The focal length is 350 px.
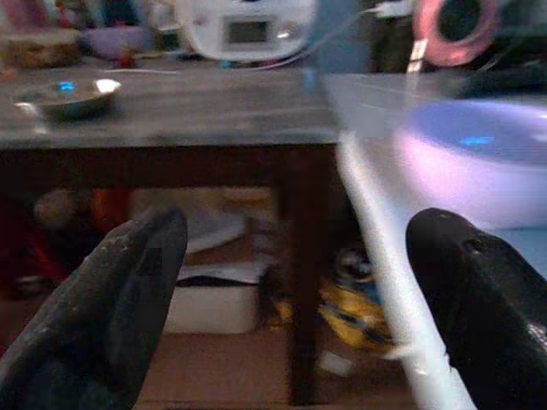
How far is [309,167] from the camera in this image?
1.503 ft

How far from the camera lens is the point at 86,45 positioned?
84.9cm

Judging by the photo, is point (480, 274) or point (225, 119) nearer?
point (480, 274)

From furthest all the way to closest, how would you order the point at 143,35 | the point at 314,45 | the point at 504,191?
the point at 143,35
the point at 314,45
the point at 504,191

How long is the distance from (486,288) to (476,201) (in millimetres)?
158

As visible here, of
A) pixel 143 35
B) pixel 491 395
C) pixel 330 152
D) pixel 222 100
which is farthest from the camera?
pixel 143 35

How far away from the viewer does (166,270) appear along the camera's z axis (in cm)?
8.4

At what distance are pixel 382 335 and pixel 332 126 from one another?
1.821 feet

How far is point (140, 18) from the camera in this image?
0.936 m

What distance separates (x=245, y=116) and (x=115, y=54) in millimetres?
546

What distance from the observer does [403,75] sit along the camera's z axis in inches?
25.59

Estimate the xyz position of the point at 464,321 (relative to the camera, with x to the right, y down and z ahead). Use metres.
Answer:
(0.040, 0.024, 0.073)

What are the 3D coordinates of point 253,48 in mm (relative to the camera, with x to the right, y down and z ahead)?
(-41, -325, 732)

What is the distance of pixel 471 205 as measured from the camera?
0.680 feet

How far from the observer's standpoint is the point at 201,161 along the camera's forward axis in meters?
0.456

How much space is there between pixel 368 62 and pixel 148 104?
648 mm

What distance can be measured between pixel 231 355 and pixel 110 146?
0.714 meters

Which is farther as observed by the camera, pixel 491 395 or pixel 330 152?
pixel 330 152

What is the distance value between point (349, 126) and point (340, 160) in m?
0.046

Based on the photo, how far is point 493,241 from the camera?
74 mm

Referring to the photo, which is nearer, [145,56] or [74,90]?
[74,90]

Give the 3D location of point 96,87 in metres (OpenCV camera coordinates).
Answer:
(-0.277, -0.185, 0.554)

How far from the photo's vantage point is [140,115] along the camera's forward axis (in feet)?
1.650
